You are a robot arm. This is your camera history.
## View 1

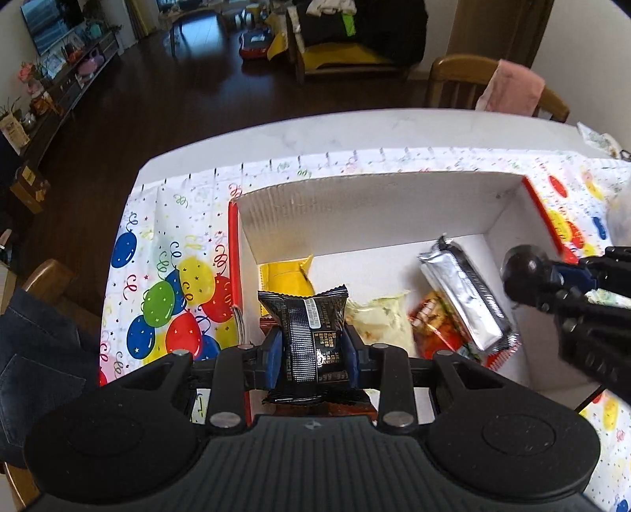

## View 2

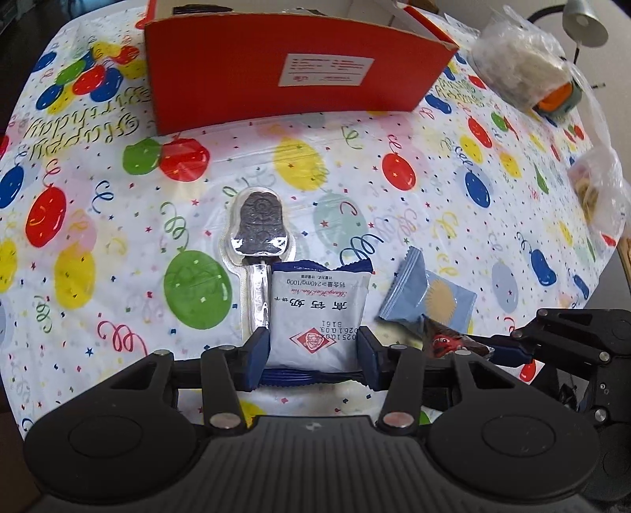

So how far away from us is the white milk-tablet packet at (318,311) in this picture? about 15.5 centimetres
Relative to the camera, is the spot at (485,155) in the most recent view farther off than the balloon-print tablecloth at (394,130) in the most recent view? yes
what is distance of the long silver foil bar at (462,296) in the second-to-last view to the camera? about 23.4 centimetres
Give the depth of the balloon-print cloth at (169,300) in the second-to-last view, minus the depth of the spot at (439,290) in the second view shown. 8.5 centimetres
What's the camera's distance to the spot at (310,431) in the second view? about 5.8 centimetres
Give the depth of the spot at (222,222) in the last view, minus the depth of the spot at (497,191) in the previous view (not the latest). -5.0 centimetres
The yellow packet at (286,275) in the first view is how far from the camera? about 27.9 centimetres
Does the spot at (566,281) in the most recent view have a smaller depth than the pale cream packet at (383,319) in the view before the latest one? no
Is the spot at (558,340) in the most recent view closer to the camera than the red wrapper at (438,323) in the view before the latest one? yes
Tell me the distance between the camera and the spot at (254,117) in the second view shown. about 23.5 centimetres
